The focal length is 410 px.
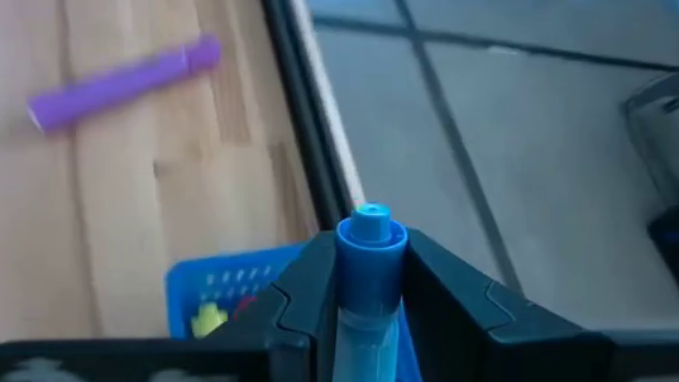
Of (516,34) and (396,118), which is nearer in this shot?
(396,118)

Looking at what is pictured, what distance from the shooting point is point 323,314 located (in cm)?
6.6

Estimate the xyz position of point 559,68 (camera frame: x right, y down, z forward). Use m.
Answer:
(1.201, -0.666, 2.229)

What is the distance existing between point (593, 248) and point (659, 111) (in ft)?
4.62

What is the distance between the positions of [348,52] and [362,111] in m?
0.26

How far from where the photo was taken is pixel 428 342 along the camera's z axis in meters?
0.09

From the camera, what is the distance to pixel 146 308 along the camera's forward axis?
0.702 ft

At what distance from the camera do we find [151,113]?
25.4cm

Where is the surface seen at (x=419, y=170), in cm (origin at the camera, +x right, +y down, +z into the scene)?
(28.5, -7.5, 148.2)

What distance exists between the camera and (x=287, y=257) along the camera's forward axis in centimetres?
20.1

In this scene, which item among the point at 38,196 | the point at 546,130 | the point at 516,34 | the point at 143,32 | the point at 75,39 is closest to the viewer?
the point at 38,196

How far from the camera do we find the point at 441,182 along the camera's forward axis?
1506mm

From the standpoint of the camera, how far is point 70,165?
22.3cm

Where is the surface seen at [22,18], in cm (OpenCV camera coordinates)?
(-19.0, -10.3, 24.1)

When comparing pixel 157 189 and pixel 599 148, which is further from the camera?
pixel 599 148

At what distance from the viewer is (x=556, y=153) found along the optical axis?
189.6cm

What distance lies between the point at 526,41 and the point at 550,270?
49.98 inches

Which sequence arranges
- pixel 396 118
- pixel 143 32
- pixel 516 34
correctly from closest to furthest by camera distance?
pixel 143 32
pixel 396 118
pixel 516 34

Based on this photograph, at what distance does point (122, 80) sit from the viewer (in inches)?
9.38

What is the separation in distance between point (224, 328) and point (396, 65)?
5.550 feet

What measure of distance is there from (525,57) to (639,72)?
115.3 cm

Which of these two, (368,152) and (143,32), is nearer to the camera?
(143,32)

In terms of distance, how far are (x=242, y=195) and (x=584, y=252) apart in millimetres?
1819
